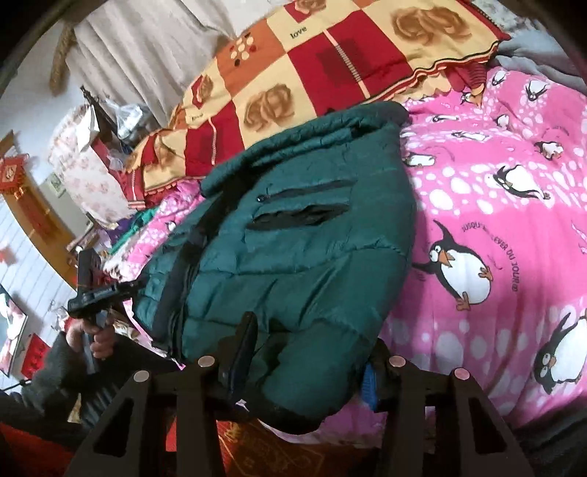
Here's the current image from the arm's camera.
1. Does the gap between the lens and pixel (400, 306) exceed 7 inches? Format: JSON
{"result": false}
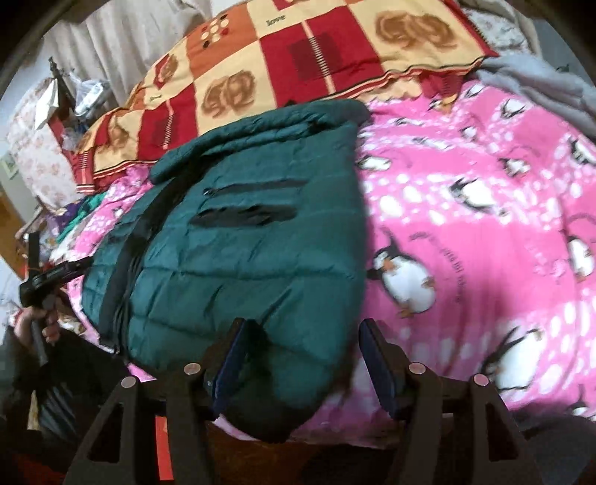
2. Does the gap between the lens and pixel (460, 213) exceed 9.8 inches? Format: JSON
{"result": false}
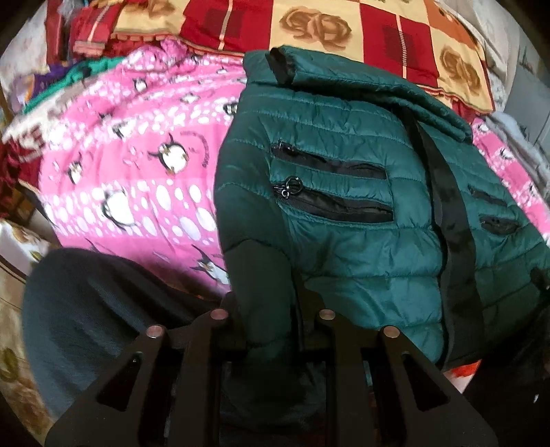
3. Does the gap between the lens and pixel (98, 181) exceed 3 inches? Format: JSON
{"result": true}
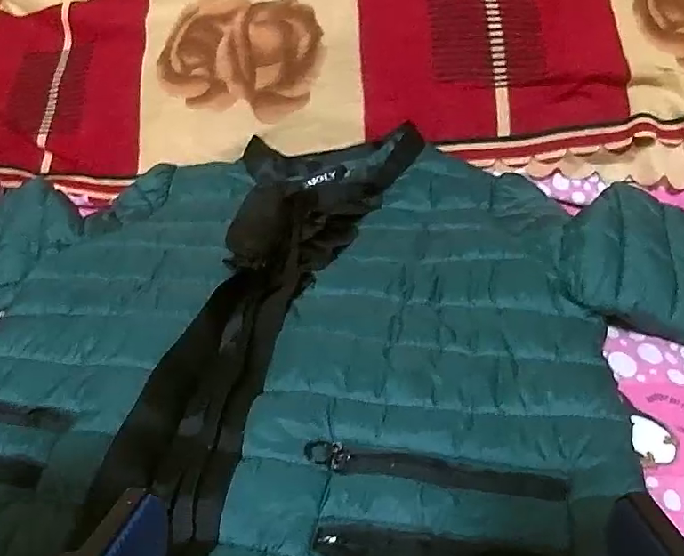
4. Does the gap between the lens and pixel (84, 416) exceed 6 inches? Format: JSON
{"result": true}
